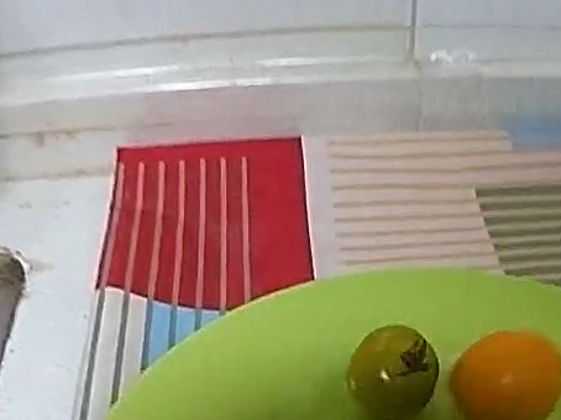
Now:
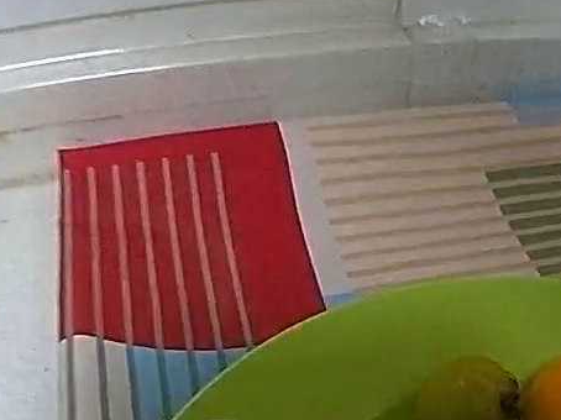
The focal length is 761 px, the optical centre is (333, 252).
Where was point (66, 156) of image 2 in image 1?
[122, 153]
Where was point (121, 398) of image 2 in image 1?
[135, 341]
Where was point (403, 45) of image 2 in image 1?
[413, 77]
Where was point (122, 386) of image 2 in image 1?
[138, 331]
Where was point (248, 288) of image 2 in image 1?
[255, 266]
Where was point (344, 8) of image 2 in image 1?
[364, 42]
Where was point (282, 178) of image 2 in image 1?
[297, 182]
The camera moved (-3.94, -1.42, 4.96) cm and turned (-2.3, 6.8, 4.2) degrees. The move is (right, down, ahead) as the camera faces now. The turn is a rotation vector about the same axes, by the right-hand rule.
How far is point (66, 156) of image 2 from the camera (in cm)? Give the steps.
In image 1: (122, 153)
Lens distortion: too large to triangulate
Estimated depth ≈ 28.2 cm
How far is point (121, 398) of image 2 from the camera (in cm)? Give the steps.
In image 1: (135, 341)
Lens distortion: too large to triangulate
Estimated depth ≈ 20.4 cm
